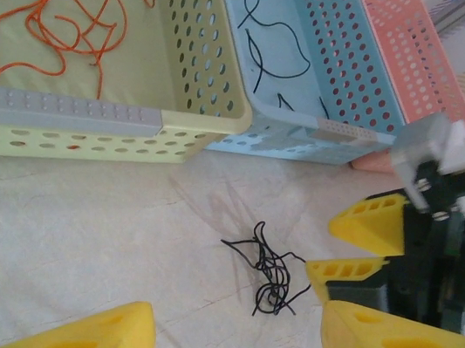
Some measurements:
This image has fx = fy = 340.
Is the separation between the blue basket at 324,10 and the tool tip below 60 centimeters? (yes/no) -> Yes
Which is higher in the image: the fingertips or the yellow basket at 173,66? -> The yellow basket at 173,66
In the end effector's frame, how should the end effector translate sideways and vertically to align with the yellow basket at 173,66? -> Left by 5.4 centimeters, then up by 3.9 centimeters
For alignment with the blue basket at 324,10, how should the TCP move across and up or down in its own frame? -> Right by 11.3 centimeters, then up by 8.8 centimeters
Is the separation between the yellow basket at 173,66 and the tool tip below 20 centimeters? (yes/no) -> No
